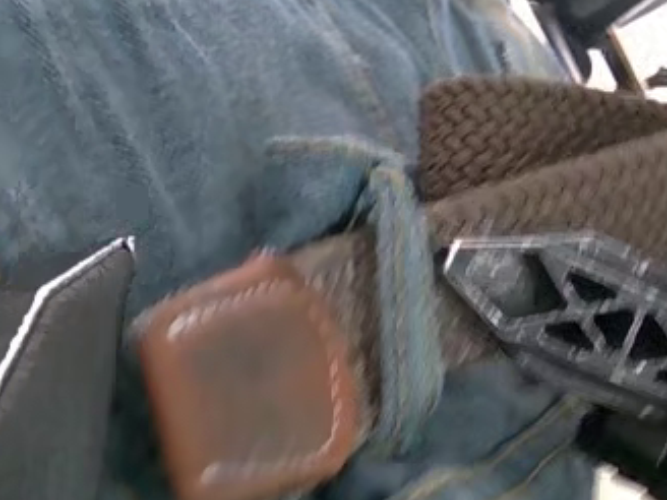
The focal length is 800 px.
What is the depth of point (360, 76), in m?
0.22
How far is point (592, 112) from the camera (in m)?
0.18
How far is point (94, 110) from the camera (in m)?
0.12
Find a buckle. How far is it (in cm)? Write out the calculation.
Location: (251, 383)
Edge pixels: (221, 275), (279, 497)
Apparent span = √((279 − 221)² + (497 − 275)²) = 229 px
Real span ≈ 3.2 cm
Distance from the camera = focal length × real span / apparent span = 800 × 3.2 / 229 = 11.2 cm
